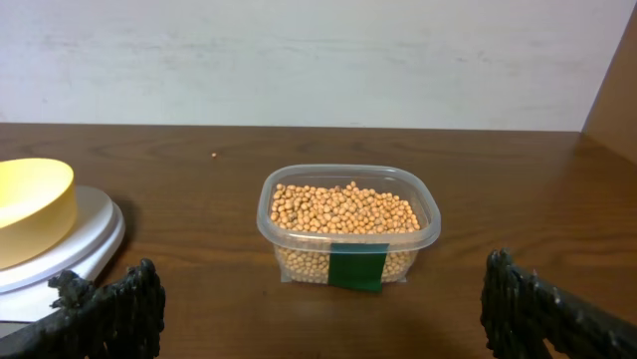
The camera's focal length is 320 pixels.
Suppose a sheet of paper hides the photo's right half. Would most of the white scale at (83, 252) be hidden?
Answer:
No
Could the gripper sweep through the whole right half of the photo and hit the pale yellow bowl at (47, 175)?
Answer:
No
Gust hitting the pale yellow bowl at (47, 175) on its centre-facing side: would it move left or right in the photo?
Answer:
Left
